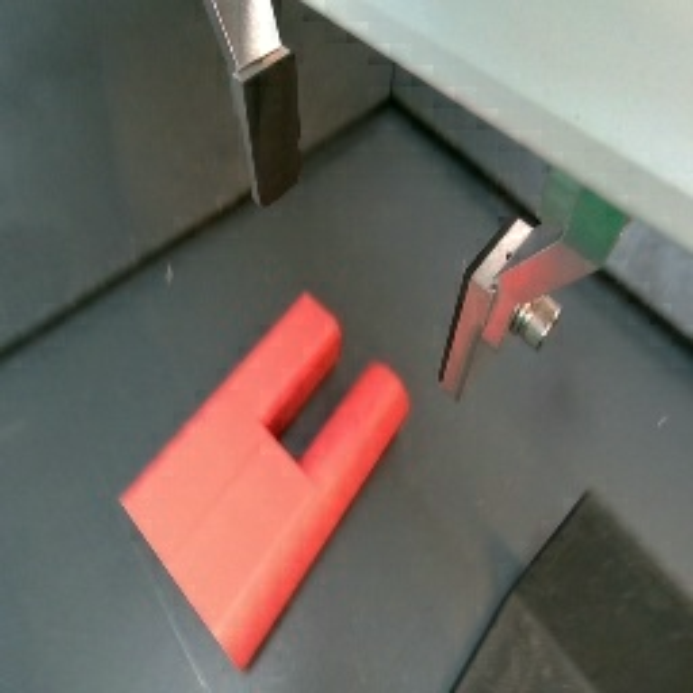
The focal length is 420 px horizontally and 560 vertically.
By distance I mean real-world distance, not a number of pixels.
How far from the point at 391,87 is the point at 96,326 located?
0.226m

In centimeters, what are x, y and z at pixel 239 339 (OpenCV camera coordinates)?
(-5.0, -0.3, 21.3)

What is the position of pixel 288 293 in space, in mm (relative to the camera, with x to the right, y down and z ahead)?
(-27, -21, 229)

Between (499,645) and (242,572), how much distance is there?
96mm

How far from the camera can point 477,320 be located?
4.56 inches

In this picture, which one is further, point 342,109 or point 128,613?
point 342,109

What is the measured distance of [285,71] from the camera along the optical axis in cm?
13.6

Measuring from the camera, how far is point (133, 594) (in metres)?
0.160

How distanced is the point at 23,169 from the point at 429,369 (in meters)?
0.204

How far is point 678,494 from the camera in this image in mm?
191

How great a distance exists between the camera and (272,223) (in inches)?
9.88

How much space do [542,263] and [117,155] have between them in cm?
20.4

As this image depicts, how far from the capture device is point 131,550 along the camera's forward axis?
0.546ft

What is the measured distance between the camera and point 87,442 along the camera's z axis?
185mm

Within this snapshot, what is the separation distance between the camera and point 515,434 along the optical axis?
0.654ft

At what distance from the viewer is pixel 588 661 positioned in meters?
0.149

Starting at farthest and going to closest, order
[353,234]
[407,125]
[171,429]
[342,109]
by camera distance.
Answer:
[407,125] → [342,109] → [353,234] → [171,429]

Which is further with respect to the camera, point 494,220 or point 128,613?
point 494,220

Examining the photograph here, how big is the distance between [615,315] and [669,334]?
2.8 centimetres

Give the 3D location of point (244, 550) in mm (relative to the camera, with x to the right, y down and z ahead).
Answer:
(-32, 53, 146)

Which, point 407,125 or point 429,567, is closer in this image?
point 429,567

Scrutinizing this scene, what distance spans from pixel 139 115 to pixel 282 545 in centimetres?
17.8

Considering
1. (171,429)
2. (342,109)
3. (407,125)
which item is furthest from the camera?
(407,125)
